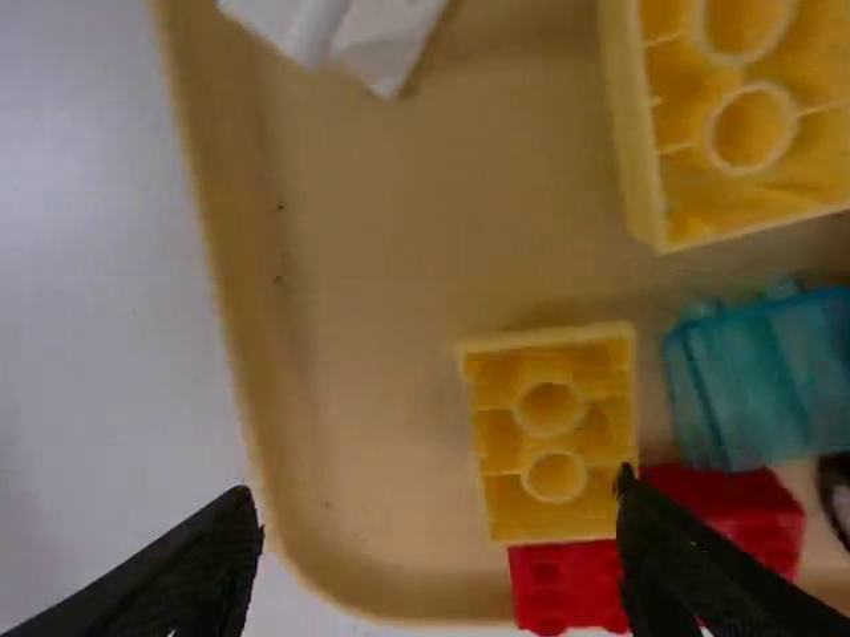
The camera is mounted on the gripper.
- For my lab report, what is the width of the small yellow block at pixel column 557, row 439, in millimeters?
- 32 millimeters
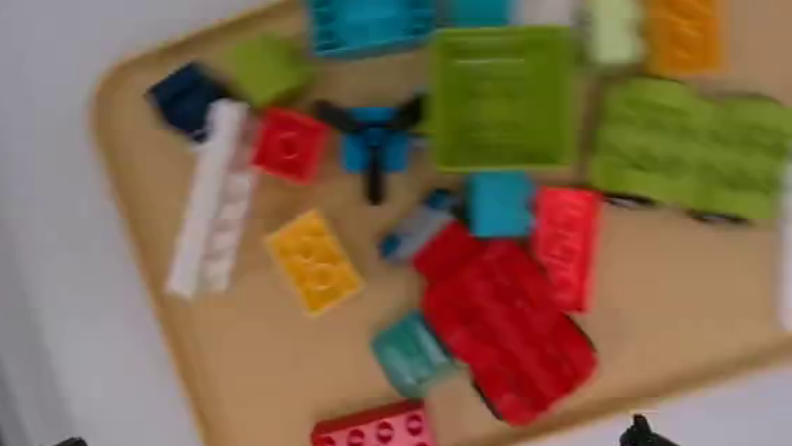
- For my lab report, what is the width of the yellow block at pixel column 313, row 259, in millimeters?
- 33 millimeters
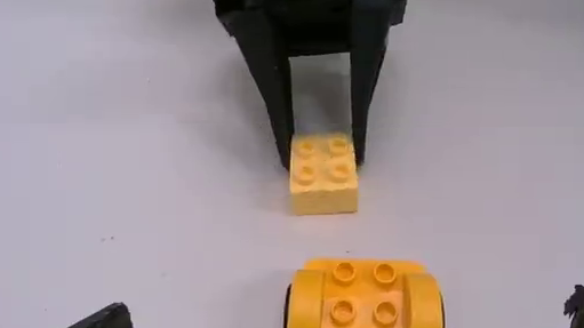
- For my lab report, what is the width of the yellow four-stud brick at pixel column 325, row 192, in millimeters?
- 32 millimeters
